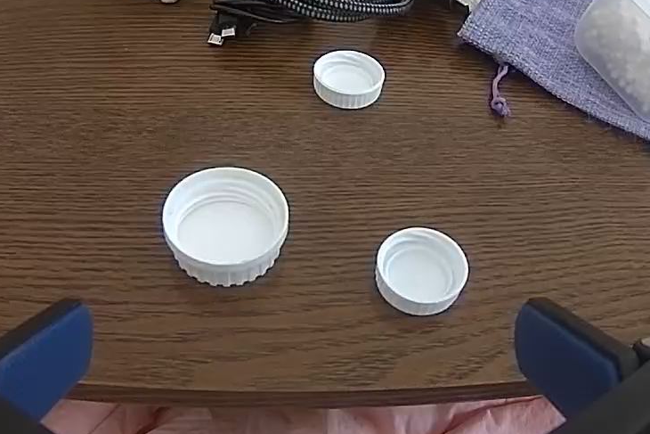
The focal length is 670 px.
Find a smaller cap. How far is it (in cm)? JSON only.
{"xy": [345, 78], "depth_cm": 28.5}
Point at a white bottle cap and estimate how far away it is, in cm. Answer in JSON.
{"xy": [226, 219], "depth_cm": 21.9}
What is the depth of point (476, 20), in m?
0.308
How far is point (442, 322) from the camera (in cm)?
20.7
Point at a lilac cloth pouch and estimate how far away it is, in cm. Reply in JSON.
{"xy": [523, 21], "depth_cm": 31.3}
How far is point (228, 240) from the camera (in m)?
0.214
